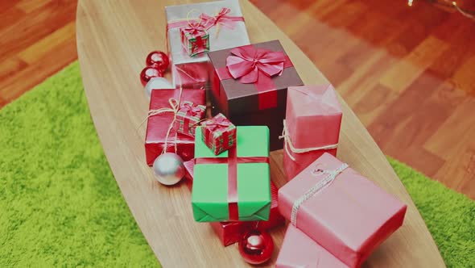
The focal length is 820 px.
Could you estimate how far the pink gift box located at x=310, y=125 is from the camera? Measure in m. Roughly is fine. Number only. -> 1.53
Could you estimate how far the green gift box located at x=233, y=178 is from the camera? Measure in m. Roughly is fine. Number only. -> 1.53
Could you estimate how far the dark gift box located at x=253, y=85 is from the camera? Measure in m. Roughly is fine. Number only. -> 1.63
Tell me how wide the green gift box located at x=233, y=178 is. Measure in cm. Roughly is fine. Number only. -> 16
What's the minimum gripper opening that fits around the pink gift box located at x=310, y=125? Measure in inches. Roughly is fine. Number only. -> 4
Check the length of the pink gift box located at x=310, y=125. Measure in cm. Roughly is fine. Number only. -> 19
